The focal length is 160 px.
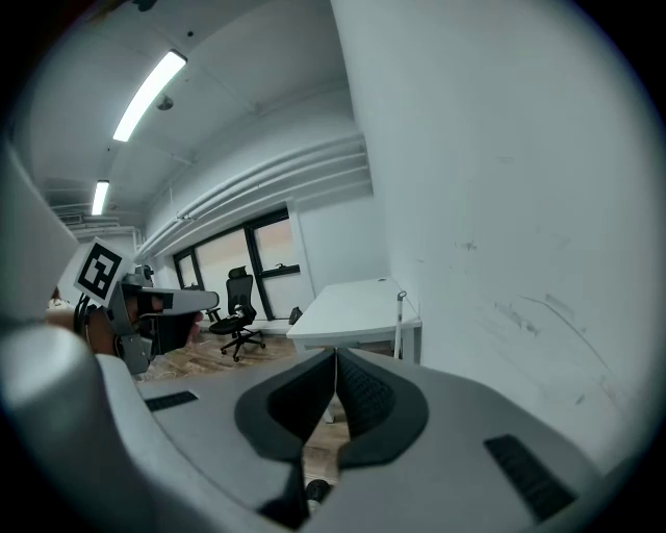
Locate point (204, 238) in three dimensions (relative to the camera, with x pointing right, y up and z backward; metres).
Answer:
(-2.615, 0.602, -2.578)

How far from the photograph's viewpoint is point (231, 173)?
1.835 meters

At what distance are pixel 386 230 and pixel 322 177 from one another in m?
1.125

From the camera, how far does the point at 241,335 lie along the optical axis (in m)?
1.943

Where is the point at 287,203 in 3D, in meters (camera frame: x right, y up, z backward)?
(-0.607, 0.833, -1.866)

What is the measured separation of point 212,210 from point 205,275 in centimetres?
159.4

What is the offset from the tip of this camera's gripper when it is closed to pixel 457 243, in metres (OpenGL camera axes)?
(0.249, 0.105, -0.158)

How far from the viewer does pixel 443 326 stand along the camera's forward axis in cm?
37.0

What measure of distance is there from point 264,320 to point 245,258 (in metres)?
1.145

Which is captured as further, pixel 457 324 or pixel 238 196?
pixel 238 196

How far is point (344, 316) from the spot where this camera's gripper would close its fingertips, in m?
0.700

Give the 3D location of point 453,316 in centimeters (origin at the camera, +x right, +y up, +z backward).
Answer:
(27.8, -11.3, -31.2)

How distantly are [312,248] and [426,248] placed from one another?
1627 millimetres

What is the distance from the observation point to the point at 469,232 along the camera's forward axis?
8.53 inches

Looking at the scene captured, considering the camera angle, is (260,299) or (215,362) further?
(260,299)

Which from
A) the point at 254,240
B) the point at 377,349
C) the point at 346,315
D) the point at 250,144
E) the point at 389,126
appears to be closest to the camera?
the point at 389,126

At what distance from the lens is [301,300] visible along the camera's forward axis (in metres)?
2.420

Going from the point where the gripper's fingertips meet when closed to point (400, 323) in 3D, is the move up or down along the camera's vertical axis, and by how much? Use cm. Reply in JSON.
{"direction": "down", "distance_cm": 16.1}

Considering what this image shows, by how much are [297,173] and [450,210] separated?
184.4 cm

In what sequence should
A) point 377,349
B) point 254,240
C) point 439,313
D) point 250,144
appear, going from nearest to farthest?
point 439,313, point 377,349, point 250,144, point 254,240

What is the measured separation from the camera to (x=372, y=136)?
0.843 m

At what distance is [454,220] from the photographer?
0.259 metres

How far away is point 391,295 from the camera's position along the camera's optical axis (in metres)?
0.921

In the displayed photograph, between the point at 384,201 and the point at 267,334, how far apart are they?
243.8 centimetres

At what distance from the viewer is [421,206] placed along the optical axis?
406 millimetres

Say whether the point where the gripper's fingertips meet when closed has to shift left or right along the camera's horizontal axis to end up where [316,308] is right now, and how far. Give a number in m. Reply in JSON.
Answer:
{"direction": "left", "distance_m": 0.110}

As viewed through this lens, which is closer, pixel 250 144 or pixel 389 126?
pixel 389 126
